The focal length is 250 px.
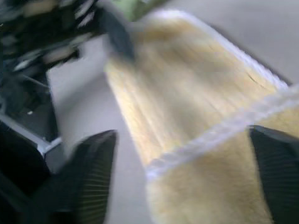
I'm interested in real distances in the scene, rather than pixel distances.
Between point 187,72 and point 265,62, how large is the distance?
6.6 cm

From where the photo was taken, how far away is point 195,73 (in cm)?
21.6

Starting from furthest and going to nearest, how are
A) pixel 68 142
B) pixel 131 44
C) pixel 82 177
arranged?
1. pixel 68 142
2. pixel 131 44
3. pixel 82 177

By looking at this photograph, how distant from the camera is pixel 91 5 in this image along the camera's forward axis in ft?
0.647

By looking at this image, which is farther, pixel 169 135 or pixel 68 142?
pixel 68 142

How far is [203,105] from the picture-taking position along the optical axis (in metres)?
0.187

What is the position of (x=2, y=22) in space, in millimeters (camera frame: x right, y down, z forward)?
(-98, -59, 170)

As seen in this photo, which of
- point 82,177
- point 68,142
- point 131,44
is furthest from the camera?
point 68,142

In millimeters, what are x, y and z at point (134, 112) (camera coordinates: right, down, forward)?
(-14, 0, 238)

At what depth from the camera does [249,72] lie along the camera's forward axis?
0.186 meters

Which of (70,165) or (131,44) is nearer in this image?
(70,165)

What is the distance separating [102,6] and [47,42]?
52mm

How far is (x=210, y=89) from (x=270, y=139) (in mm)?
113

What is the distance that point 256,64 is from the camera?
19.1 centimetres

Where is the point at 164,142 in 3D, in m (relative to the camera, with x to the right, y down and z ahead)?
(0.011, 0.023, 0.189)

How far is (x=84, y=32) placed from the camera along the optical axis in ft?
0.661

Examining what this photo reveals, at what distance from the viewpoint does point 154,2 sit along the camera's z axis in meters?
0.378

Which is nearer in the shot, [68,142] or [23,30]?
[23,30]

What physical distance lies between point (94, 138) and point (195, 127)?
0.337 ft

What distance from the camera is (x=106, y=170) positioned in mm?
89

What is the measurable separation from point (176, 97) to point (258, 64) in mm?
69

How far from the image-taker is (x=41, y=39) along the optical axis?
0.189 m

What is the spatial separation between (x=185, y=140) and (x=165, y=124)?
3.0 cm
